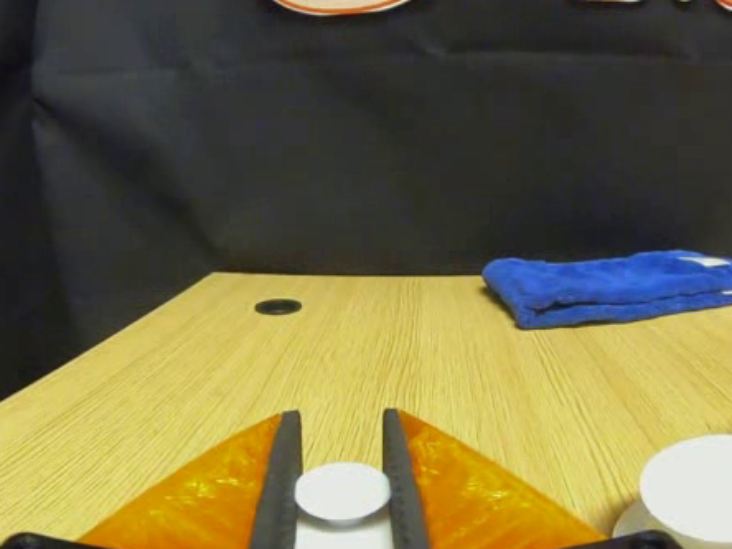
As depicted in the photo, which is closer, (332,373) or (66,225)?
(332,373)

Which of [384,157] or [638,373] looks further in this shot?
[384,157]

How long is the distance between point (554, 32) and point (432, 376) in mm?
497

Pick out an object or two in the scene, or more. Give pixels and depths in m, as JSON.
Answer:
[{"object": "white teacup lid", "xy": [342, 533], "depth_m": 0.105}, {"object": "folded blue towel", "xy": [624, 284], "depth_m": 0.559}]

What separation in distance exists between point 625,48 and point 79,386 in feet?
2.425

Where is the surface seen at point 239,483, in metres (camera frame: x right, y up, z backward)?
(-0.028, -0.057, -0.114)

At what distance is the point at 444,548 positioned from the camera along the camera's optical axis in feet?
0.298

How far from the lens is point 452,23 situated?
1.932 ft

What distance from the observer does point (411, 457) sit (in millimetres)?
129

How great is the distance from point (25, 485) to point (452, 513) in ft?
0.876

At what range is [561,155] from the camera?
63.8cm

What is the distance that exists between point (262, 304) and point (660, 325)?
0.461 meters

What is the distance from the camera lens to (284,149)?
26.68 inches

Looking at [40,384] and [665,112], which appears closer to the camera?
[40,384]

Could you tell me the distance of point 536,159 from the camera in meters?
0.644

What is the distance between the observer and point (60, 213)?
64.6 centimetres

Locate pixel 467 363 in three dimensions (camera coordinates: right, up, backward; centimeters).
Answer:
(9.2, -9.4, -47.0)

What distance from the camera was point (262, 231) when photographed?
72.6cm
